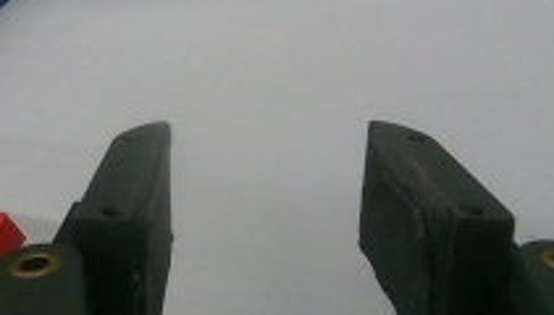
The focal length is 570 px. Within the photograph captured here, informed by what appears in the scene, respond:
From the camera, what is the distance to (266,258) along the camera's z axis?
0.186 m

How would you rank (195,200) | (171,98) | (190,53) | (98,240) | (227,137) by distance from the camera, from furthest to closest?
(190,53) → (171,98) → (227,137) → (195,200) → (98,240)

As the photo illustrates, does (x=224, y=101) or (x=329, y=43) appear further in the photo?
(x=329, y=43)

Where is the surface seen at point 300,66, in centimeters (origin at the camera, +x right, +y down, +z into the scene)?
(1.0, -4.0, 25.4)

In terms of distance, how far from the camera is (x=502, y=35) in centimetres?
25.4

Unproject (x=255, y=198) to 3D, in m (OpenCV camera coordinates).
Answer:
(-0.008, 0.014, 0.204)

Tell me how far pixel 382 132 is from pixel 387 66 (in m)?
0.156

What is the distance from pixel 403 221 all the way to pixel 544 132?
14.9cm

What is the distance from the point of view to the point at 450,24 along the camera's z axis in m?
0.264

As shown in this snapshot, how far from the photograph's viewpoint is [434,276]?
79mm

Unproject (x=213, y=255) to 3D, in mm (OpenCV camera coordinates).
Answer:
(-21, 32, 189)

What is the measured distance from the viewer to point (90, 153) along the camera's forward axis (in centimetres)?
22.9

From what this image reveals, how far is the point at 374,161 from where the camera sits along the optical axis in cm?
9.6

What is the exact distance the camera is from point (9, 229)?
14.6 centimetres

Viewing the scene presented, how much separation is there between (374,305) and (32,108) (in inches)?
6.90

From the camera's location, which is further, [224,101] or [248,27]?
[248,27]

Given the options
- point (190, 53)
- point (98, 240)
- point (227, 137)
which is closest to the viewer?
point (98, 240)

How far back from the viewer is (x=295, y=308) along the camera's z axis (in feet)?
0.569

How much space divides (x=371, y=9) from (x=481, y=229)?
22.2 cm

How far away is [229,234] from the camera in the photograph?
194 millimetres

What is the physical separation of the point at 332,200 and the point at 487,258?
12.6 centimetres

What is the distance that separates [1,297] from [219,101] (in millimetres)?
188
